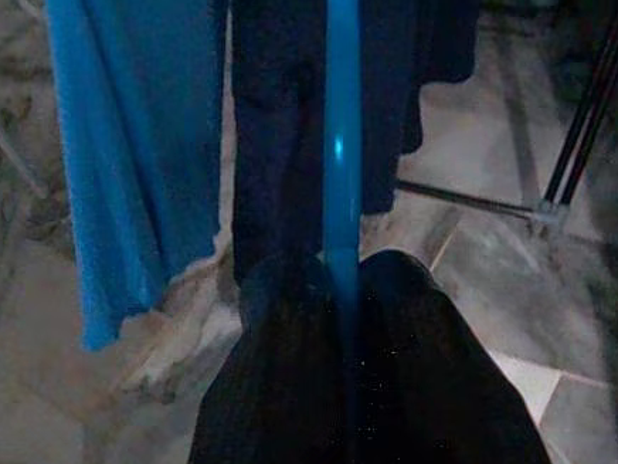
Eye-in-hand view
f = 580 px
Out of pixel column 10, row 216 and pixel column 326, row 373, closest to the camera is pixel column 326, row 373.
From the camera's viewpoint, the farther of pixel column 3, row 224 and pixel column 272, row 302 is pixel column 3, row 224.
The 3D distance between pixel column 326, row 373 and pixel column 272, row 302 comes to 1.4 cm.
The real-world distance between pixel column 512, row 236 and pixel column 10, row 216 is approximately 88.5 cm.
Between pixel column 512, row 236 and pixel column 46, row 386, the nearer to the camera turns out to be pixel column 46, row 386.
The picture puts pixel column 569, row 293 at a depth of 92.9 cm.
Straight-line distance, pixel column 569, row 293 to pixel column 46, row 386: 81.3 cm.
